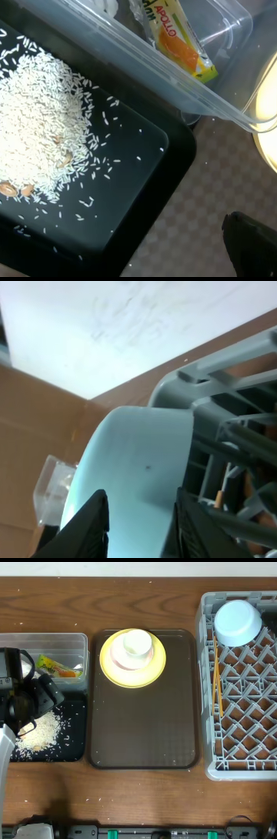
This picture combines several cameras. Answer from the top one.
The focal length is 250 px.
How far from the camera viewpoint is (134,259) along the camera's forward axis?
27.7 cm

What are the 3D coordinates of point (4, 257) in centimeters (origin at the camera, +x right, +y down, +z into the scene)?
(-12.0, 10.7, 20.9)

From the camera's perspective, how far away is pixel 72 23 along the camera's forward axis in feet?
0.562

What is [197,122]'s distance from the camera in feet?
0.920

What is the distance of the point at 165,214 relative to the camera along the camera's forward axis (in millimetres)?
282

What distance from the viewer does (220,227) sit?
305 mm

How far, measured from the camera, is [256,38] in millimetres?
261

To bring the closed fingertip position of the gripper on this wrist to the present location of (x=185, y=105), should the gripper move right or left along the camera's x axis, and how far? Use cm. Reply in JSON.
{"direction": "right", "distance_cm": 5.3}

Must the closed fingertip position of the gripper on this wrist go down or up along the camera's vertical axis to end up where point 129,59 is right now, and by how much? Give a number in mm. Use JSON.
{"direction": "up", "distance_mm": 90}

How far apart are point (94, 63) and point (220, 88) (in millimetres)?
129

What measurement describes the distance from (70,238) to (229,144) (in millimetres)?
204

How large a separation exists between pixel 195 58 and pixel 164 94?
0.056m

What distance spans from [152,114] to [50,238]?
0.539ft

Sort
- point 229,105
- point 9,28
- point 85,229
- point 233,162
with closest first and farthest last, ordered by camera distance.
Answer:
1. point 229,105
2. point 9,28
3. point 85,229
4. point 233,162

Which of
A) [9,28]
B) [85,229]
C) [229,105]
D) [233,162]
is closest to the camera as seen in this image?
[229,105]

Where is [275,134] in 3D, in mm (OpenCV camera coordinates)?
(157, -5, 306)

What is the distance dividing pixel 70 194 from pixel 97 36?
0.155m

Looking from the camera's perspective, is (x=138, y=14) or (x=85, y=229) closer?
(x=138, y=14)

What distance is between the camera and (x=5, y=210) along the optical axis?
0.231 meters

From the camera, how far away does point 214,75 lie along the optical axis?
25.6 centimetres

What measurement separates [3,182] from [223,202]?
24.2 centimetres

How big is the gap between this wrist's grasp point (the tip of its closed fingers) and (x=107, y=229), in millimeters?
182

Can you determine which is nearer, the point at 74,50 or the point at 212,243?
the point at 74,50

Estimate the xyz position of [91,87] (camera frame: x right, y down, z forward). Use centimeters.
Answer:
(-4.7, -5.0, 24.3)

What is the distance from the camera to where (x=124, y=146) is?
0.851ft

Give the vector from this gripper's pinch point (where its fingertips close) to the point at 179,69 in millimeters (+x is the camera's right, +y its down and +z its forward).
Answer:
(37, -77, 66)

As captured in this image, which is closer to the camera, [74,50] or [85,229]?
[74,50]
